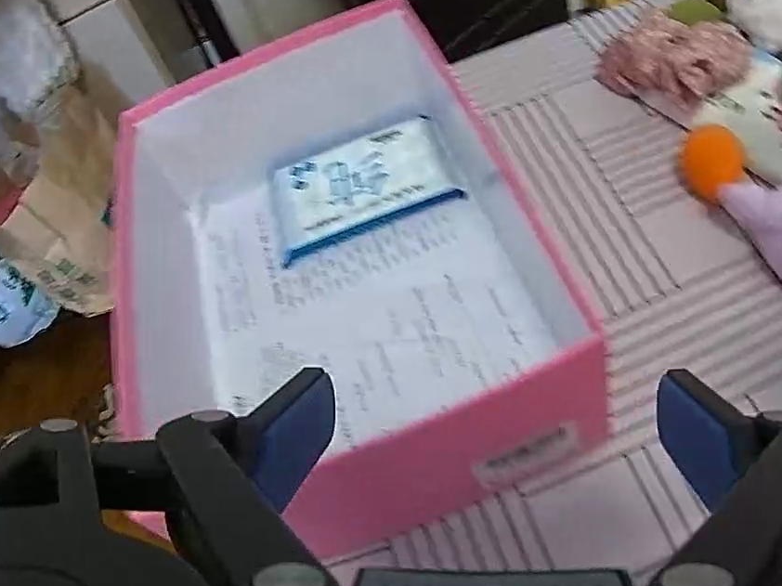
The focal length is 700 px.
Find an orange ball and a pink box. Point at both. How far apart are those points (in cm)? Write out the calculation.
Orange ball: pixel (712, 163), depth ≈ 40.2 cm
Pink box: pixel (541, 390), depth ≈ 25.7 cm
Difference across the image ≈ 15.1 cm
Depth difference = 40.2 - 25.7 = 14.5 cm
Total distance = √(difference across the image² + depth difference²) = √(15.1² + 14.5²) = 20.9 cm
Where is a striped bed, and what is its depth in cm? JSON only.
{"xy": [717, 334], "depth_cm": 36.1}
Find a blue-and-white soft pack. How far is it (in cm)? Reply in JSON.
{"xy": [358, 188], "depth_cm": 46.1}
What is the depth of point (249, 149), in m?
0.466
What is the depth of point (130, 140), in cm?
40.4
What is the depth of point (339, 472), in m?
0.246
